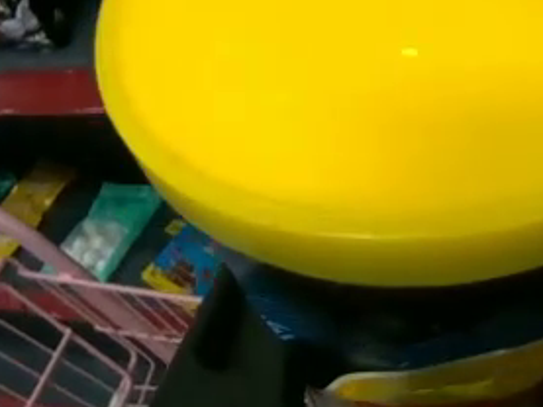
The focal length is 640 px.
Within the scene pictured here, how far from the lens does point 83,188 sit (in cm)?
113.4

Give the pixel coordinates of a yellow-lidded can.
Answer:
[418, 55]

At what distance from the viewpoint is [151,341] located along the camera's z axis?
2.346ft

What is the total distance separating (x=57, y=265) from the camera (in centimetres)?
66.3

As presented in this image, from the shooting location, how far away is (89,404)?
131.4cm

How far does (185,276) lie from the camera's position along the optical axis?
0.879m

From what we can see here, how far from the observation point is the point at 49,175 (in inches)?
46.29

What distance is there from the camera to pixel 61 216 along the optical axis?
1.115m

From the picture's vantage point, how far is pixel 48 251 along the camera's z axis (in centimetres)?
65.5
